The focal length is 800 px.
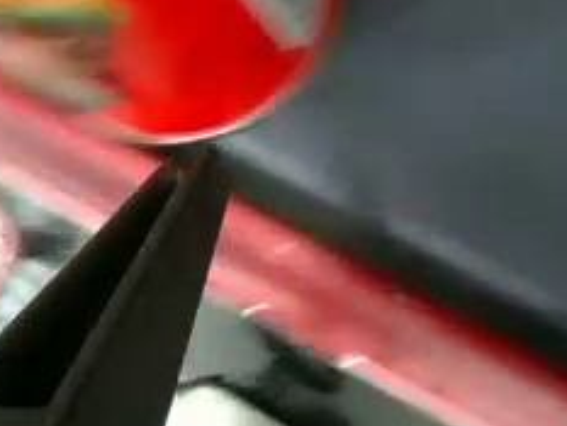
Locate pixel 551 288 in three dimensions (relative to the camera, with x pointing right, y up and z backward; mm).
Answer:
(54, -16, -156)

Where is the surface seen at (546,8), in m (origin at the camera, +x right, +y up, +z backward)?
(0.057, 0.044, -0.168)

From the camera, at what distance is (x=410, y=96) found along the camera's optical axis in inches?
6.74

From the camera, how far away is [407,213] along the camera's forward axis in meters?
0.166

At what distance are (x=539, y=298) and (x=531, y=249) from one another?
0.40 inches

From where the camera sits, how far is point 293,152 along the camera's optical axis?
175 millimetres

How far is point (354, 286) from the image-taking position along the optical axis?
167mm

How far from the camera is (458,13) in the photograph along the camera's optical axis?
0.172m

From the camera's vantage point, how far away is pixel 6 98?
0.195 meters

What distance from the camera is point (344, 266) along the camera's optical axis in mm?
169

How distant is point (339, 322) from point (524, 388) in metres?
0.040

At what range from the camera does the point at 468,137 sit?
0.166 metres

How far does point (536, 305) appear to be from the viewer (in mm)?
156

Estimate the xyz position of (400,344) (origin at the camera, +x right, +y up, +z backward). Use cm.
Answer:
(2.4, -2.7, -16.4)
